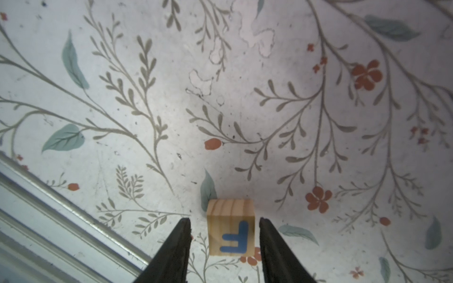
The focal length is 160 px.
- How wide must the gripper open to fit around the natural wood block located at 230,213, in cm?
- About 2.8 cm.
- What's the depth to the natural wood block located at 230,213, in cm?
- About 9.3 cm.
